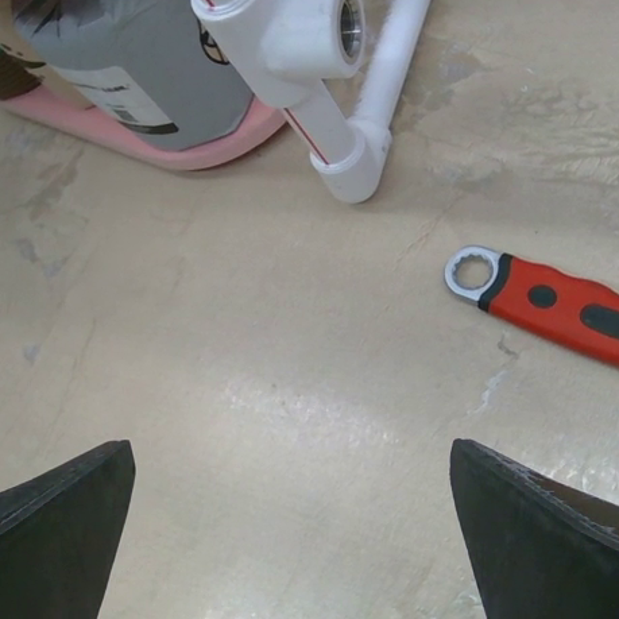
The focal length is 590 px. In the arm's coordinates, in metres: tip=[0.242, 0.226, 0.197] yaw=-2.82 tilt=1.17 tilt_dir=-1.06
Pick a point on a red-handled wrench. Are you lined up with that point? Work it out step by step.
Red-handled wrench: pixel (599, 325)
Spot straight below the gripper: (434, 496)
Error right in the picture: about 0.091 m
Error up in the picture: about 0.074 m
Picture right, in the arm's axes = (cos(yaw), sin(yaw)) = (cos(-2.82), sin(-2.82)) = (-0.949, -0.316)
Picture up, in the arm's axes = (-sin(yaw), cos(yaw)) = (0.316, -0.949)
Move = error right * picture right + error up * picture up = 0.091 * (-0.949, -0.316) + 0.074 * (0.316, -0.949) = (-0.063, -0.099) m
New position = tip + move = (0.242, 0.226) + (-0.063, -0.099) = (0.179, 0.127) m
Distance to move = sqrt((-0.063)^2 + (-0.099)^2) = 0.117 m
Lined up (within 0.02 m)? 0.117 >= 0.02, so no
